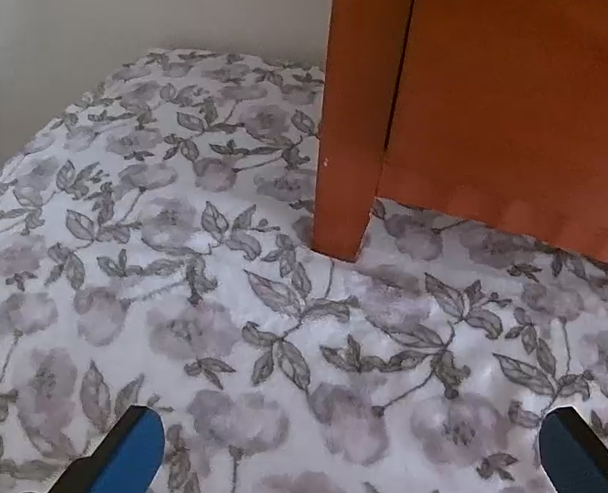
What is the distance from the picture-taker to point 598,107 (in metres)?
0.20

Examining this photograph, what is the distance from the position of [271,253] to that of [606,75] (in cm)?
29.2

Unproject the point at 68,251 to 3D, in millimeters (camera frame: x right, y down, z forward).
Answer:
(-224, 1, 380)

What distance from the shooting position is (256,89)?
1.913ft

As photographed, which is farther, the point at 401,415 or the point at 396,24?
the point at 401,415

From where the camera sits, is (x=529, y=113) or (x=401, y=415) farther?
(x=401, y=415)

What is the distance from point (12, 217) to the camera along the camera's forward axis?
1.353 ft

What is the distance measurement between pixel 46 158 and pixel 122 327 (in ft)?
0.96

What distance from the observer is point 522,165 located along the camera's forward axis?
0.835 ft

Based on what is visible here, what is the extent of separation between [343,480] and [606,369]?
24.5cm

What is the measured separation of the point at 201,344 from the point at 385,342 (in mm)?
140

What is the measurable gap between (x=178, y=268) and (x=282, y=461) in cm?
18.4

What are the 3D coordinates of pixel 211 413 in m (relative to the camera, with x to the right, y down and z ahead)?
(-0.065, 0.113, 0.285)

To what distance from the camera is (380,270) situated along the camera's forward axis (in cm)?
37.3

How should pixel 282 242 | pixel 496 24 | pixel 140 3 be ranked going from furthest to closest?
pixel 140 3, pixel 282 242, pixel 496 24

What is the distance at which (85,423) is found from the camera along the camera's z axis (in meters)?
0.27

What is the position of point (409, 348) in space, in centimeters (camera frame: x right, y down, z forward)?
(7.9, 7.7, 32.2)

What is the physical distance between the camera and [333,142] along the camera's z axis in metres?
0.30

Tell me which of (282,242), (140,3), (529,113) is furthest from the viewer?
(140,3)

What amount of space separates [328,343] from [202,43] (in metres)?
0.59

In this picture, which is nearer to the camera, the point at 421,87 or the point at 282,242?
the point at 421,87

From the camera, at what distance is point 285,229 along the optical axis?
40.2 cm

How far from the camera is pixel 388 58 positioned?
0.803 ft
